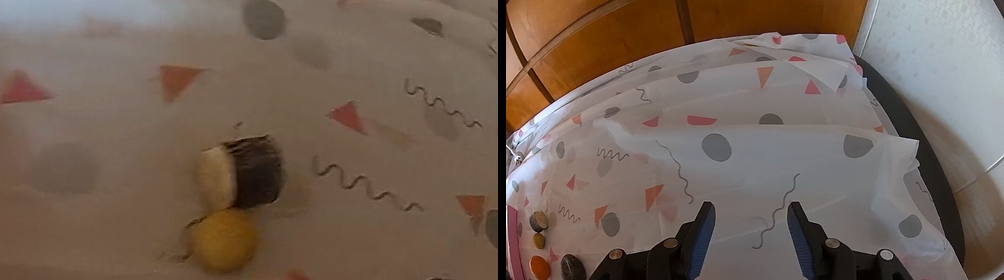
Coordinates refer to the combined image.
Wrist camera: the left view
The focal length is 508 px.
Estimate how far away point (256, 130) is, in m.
0.265
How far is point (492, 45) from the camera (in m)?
0.349
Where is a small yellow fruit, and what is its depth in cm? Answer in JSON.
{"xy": [223, 241], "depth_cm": 20.2}
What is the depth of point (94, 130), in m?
0.238
